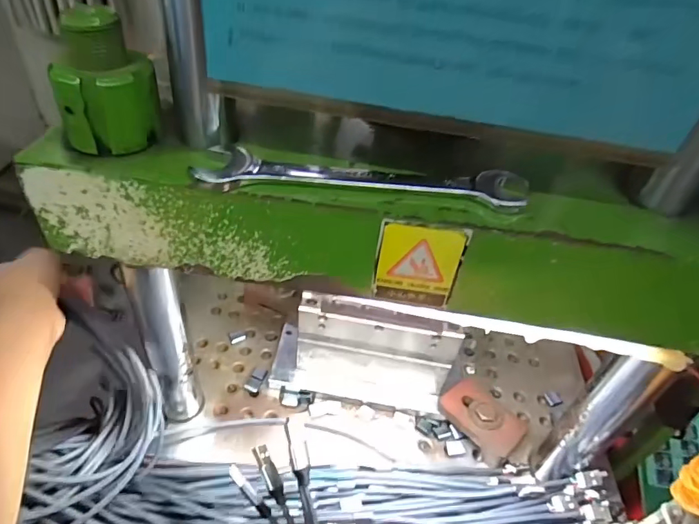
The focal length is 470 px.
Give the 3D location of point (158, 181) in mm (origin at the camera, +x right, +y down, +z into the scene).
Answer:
(-100, -42, 239)

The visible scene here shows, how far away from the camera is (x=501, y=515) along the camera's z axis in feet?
1.26

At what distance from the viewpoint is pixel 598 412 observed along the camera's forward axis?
0.37 meters

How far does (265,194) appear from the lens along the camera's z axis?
237 mm

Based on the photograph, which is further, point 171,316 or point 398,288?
point 171,316

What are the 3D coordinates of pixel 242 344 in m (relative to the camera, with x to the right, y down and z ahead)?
(-0.122, 0.093, 0.528)

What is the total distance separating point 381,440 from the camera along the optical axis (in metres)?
0.46

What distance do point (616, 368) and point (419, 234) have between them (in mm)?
208

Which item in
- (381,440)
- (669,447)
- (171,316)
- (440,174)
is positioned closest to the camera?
(440,174)

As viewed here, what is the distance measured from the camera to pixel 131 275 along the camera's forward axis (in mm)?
328

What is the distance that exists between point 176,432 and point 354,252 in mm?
307

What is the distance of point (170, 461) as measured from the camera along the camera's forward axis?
0.42m

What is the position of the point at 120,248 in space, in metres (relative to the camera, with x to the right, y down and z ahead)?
(-0.135, -0.008, 0.270)

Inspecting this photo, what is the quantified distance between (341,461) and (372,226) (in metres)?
0.29

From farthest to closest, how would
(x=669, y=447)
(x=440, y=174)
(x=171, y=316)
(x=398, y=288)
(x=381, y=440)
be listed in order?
(x=669, y=447), (x=381, y=440), (x=171, y=316), (x=440, y=174), (x=398, y=288)

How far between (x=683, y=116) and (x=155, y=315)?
0.34m

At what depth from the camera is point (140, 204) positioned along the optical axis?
0.810ft

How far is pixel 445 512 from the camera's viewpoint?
38.6 centimetres

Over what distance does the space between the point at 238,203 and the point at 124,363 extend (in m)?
0.23

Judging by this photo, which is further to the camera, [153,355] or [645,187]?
[153,355]

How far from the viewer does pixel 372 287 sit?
26.9 centimetres

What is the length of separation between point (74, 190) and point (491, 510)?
38.4 cm
